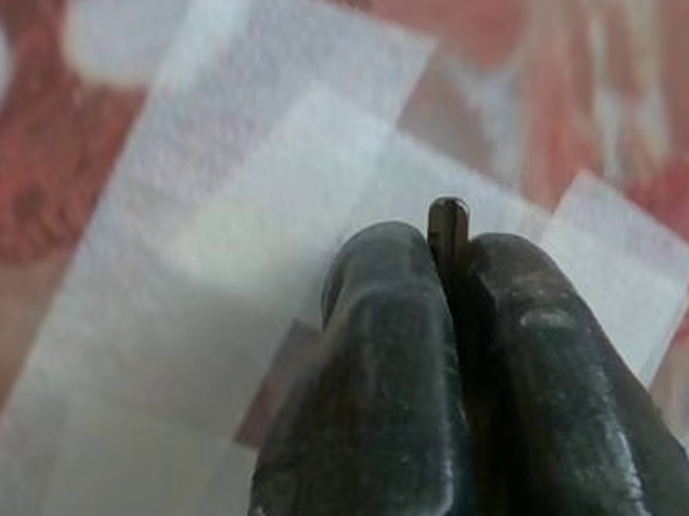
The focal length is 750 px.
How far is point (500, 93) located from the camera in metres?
0.12

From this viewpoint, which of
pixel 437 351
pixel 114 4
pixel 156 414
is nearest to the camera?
pixel 437 351

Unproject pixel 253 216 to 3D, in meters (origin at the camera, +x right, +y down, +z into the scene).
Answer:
(-0.014, -0.006, 0.111)

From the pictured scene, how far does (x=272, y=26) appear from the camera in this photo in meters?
0.10

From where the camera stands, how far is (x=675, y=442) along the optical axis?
0.07 meters

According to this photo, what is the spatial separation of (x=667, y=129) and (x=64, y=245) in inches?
3.93

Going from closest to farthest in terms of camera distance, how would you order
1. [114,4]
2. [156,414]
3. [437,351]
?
[437,351] < [114,4] < [156,414]

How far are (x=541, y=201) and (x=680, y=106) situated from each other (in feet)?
0.10

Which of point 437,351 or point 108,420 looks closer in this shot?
point 437,351

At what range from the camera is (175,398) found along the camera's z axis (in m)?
0.12

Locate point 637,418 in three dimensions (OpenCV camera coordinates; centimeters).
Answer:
(2.5, 1.4, 6.3)

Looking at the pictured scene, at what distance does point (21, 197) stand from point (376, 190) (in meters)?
0.05

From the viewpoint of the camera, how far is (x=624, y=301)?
0.445 ft

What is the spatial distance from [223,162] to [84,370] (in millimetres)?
37

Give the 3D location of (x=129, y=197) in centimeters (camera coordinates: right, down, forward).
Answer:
(-3.1, -0.9, 10.6)

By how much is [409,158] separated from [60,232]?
52 mm

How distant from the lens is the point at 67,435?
0.378 feet

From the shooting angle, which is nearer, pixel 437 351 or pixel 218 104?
pixel 437 351

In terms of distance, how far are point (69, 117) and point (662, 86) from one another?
0.310ft

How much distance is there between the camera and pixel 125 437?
0.12m

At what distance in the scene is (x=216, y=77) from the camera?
10.3 cm

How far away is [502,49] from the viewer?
113 millimetres
